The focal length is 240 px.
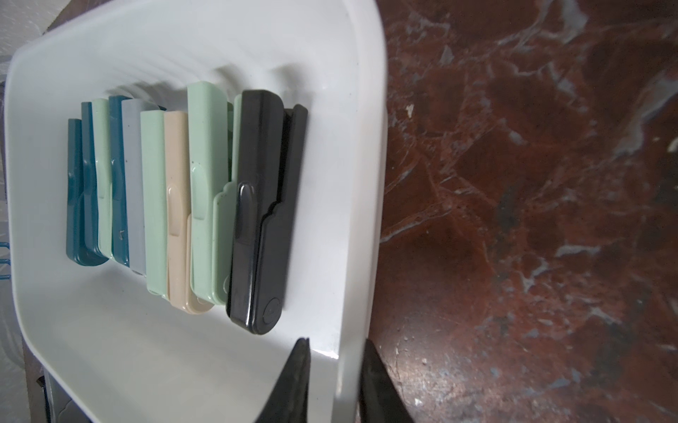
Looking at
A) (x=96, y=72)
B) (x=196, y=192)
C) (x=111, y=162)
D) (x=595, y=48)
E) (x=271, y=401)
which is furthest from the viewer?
(x=111, y=162)

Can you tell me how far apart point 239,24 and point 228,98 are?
0.224ft

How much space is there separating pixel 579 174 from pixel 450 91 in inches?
2.66

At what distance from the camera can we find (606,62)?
0.100m

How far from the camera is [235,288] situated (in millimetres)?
151

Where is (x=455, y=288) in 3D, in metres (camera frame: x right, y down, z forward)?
(0.067, 0.039, 0.129)

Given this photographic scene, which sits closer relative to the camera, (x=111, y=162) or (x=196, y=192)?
(x=196, y=192)

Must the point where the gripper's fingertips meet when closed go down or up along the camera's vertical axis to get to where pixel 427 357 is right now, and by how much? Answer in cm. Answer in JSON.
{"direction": "down", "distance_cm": 2.7}

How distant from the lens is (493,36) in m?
0.116

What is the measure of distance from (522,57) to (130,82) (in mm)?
268

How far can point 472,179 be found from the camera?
0.403 ft

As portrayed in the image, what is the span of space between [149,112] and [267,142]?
11.1cm

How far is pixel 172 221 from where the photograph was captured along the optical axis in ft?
0.573

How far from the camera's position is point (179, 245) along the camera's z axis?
0.173m

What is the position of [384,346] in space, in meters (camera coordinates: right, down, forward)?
(0.033, 0.078, 0.148)

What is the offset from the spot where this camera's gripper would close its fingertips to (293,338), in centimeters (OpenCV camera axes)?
(-2.9, 3.5, 7.9)

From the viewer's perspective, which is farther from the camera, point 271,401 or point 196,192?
point 196,192

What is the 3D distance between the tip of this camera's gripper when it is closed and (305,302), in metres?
0.075

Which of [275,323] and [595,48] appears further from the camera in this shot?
[275,323]

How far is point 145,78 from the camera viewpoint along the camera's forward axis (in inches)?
7.26

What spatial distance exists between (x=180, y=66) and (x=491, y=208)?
0.687ft

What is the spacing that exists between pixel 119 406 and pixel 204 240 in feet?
0.448

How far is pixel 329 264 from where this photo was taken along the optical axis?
0.515 feet

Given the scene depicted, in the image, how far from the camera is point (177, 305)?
0.182 m

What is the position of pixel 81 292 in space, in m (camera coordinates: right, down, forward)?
(-0.276, 0.083, 0.262)

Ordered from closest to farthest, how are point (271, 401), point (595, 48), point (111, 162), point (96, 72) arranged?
1. point (271, 401)
2. point (595, 48)
3. point (96, 72)
4. point (111, 162)

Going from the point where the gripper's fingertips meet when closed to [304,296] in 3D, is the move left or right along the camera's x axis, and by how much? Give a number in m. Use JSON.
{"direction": "left", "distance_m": 0.019}
